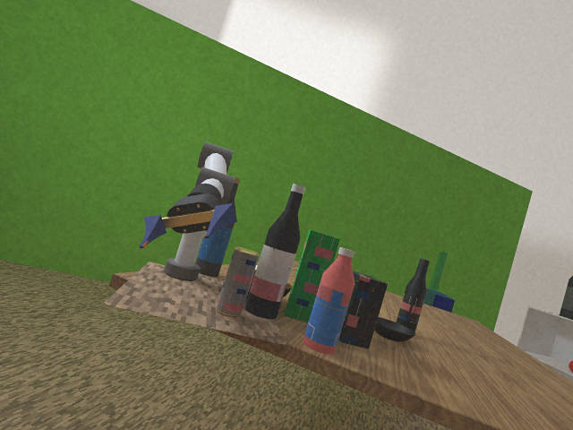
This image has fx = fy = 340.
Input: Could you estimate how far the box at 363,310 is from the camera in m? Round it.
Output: 0.7
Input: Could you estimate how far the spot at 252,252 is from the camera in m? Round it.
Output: 0.7
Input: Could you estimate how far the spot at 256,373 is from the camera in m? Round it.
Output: 2.2
